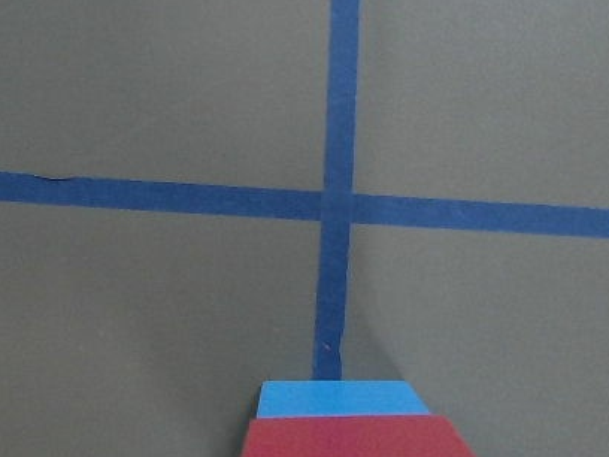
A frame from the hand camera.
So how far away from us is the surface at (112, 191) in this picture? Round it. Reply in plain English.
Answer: Seen from the camera, the surface at (112, 191) lies at a depth of 24 cm.
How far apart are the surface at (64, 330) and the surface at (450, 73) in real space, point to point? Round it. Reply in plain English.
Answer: The surface at (64, 330) and the surface at (450, 73) sit about 16 cm from each other.
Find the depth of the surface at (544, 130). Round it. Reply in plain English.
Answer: The depth of the surface at (544, 130) is 24 cm.
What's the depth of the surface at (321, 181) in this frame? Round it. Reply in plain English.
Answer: The estimated depth of the surface at (321, 181) from the camera is 24 cm.
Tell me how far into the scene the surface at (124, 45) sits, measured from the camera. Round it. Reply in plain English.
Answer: The estimated depth of the surface at (124, 45) from the camera is 24 cm.
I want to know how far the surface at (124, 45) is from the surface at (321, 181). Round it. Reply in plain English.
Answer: The surface at (124, 45) and the surface at (321, 181) are 8 cm apart.
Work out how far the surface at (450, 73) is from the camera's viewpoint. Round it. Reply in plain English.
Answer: From the viewpoint of this photo, the surface at (450, 73) is 24 cm away.
